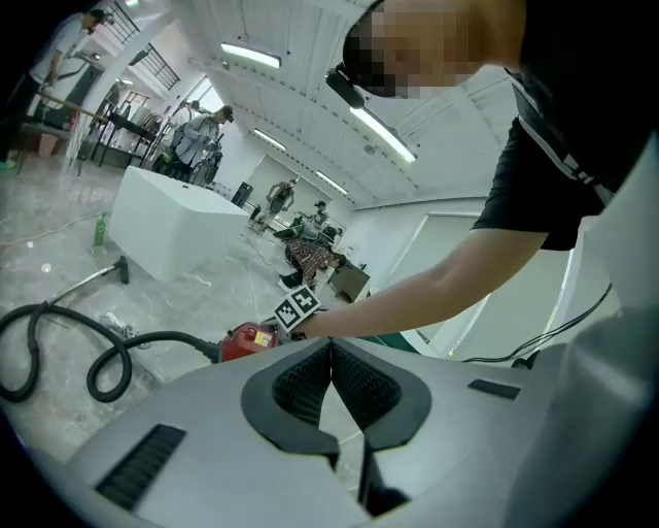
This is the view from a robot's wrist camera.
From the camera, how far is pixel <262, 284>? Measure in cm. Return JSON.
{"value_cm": 183.4}
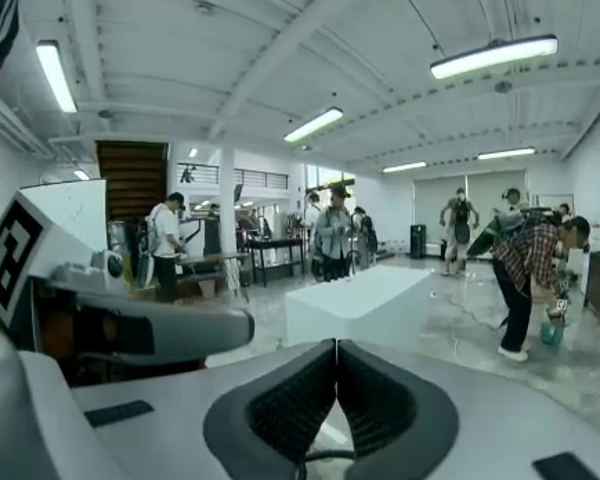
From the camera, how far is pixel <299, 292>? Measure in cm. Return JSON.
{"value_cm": 182.5}
